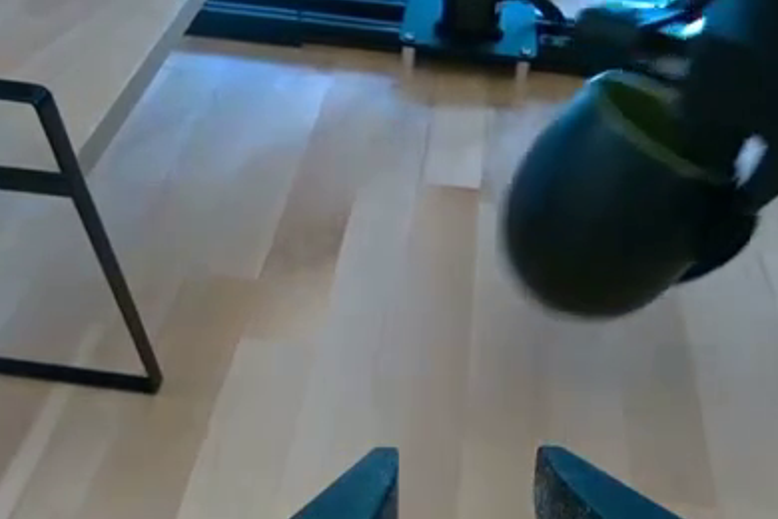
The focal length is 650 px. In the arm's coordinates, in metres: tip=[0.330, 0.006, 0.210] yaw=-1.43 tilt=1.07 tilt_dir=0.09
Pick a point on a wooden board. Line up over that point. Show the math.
Wooden board: at (773, 400)
Spot straight below the gripper: below the image
Error right in the image ~ 0.235 m
Error up in the image ~ 0.184 m
Image right, in the arm's axes = (cos(yaw), sin(yaw)) = (cos(-1.43), sin(-1.43)) = (0.140, -0.990)
Image up, in the arm's axes = (-sin(yaw), cos(yaw)) = (0.990, 0.140)
Move = error right * image right + error up * image up = 0.235 * (0.140, -0.990) + 0.184 * (0.990, 0.140) = (0.215, -0.207) m
Goal = tip + move = (0.330, 0.006) + (0.215, -0.207) = (0.545, -0.201) m
Length of the move = sqrt(0.215**2 + (-0.207)**2) = 0.298 m
Lined up to begin with (within 0.02 m)? 0.298 >= 0.02, so no
